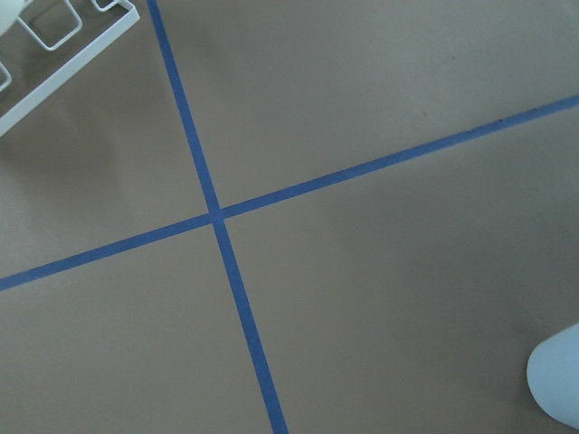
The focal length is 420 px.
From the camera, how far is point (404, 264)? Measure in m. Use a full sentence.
The distance from the camera to point (404, 264) comes out to 0.331 m.
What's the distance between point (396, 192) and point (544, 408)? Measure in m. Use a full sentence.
Measured in 3D, the distance from point (396, 192) to point (544, 408) is 0.186 m.
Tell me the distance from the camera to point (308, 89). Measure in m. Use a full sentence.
In this image, the depth of point (308, 89) is roughly 0.395 m.
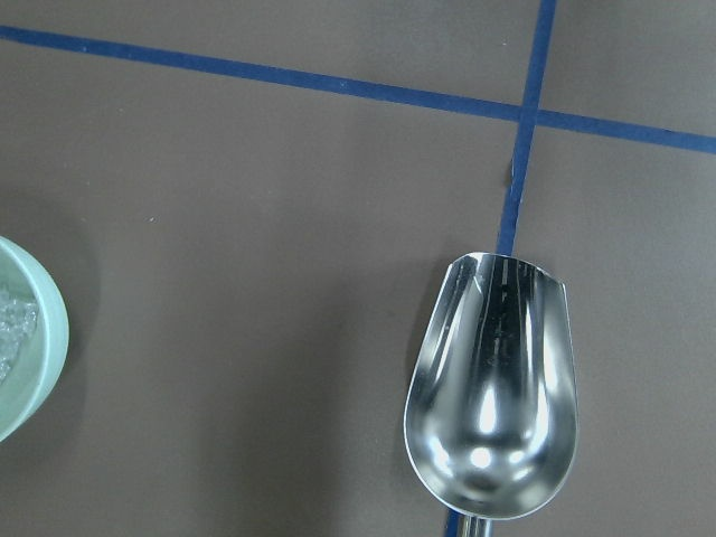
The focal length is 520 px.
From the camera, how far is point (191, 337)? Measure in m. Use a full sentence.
The distance from the camera to point (191, 337) comes out to 0.332 m.
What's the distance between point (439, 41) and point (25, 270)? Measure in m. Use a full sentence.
Measured in 3D, the distance from point (439, 41) to point (25, 270) is 0.281 m.
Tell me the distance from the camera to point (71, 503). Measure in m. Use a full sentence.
In this image, the depth of point (71, 503) is roughly 0.334 m.
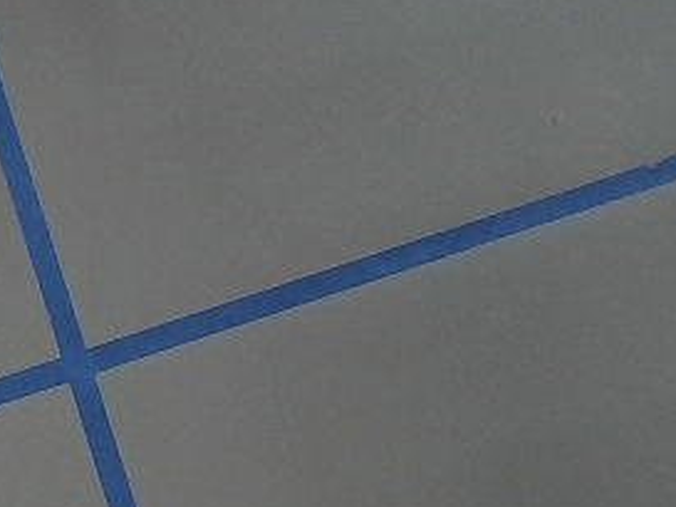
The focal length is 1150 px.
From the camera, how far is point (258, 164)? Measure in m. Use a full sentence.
The distance from the camera to point (258, 164) comes out to 0.451 m.
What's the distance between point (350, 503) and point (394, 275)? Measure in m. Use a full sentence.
Measured in 3D, the distance from point (350, 503) to point (394, 275) is 0.089 m.
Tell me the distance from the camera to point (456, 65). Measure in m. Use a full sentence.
In this image, the depth of point (456, 65) is roughly 0.470 m.
